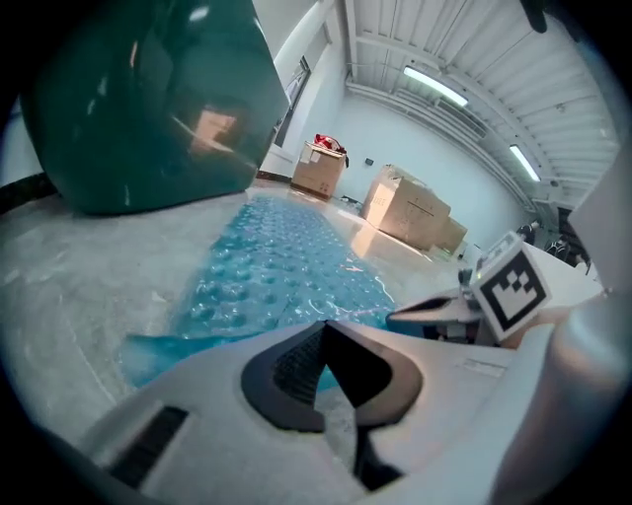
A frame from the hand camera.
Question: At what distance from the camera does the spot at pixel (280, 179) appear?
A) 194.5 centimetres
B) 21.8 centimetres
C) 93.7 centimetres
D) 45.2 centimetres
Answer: A

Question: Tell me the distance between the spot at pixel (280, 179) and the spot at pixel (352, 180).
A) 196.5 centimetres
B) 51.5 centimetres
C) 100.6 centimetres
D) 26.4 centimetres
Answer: A

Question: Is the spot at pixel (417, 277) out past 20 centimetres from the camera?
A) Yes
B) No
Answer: A

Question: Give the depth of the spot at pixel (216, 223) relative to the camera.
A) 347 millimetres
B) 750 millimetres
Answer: A

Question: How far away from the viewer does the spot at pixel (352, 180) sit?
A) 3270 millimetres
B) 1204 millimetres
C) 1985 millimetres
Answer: A

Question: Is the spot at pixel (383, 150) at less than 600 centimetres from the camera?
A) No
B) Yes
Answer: B

